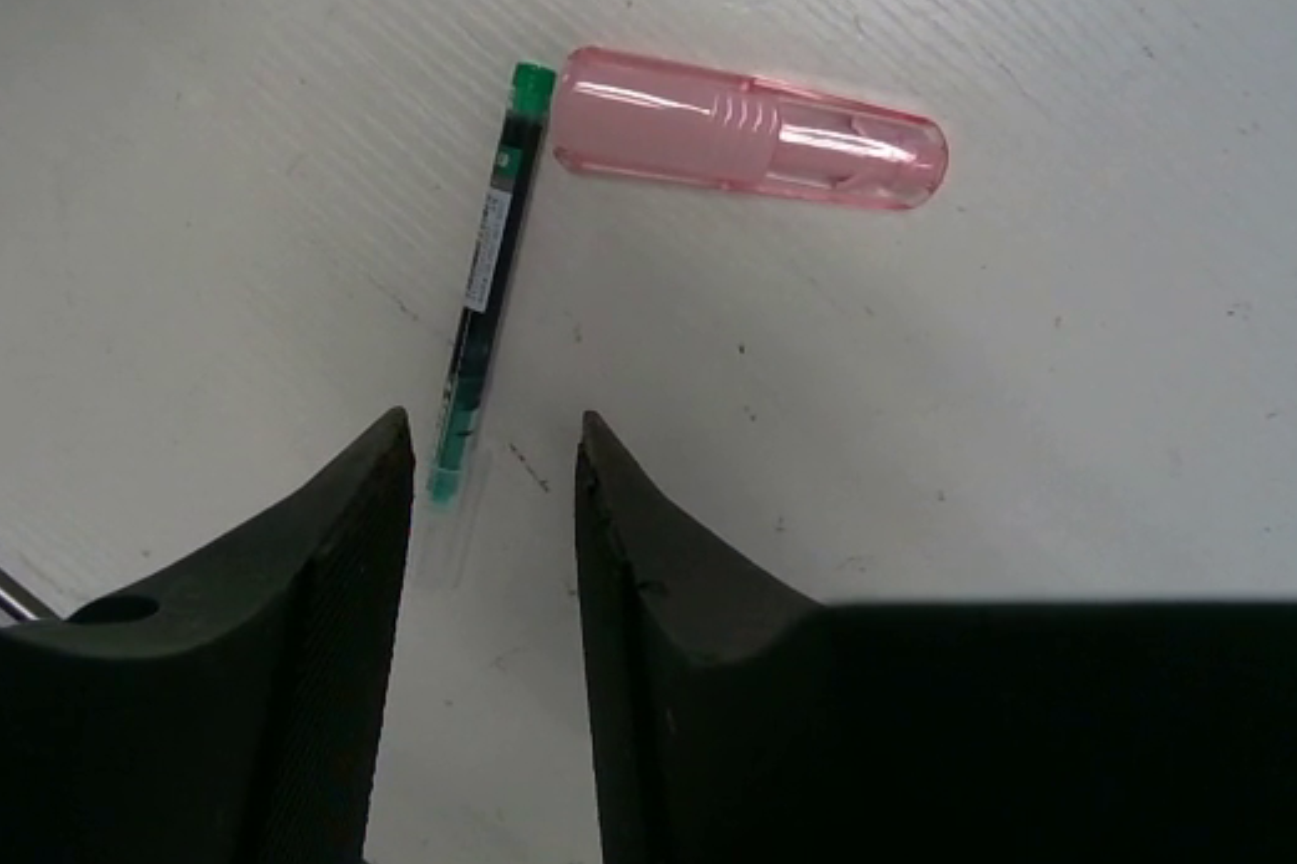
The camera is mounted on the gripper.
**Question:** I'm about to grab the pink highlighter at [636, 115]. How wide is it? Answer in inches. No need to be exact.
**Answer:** 1 in

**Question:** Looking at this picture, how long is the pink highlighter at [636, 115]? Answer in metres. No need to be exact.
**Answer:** 0.09 m

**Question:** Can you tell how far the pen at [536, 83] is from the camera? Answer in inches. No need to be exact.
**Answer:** 9 in

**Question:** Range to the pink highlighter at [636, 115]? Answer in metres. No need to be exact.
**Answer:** 0.21 m

